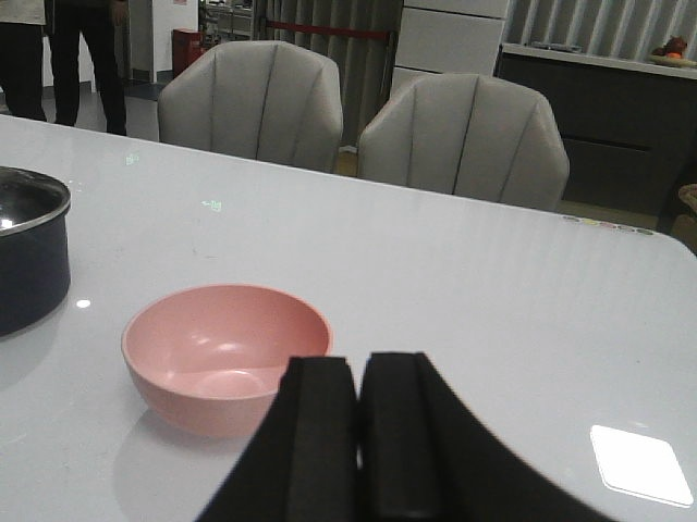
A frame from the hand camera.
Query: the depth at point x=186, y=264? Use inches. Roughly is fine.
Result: 22 inches.
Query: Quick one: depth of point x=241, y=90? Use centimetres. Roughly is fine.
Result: 138 centimetres.
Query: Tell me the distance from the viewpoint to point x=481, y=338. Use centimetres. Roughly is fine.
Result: 50 centimetres.
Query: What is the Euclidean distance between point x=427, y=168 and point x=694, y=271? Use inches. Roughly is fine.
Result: 27 inches.
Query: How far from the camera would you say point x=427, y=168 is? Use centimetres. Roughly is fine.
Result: 129 centimetres.
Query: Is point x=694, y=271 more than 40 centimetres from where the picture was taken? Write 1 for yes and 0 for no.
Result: 1
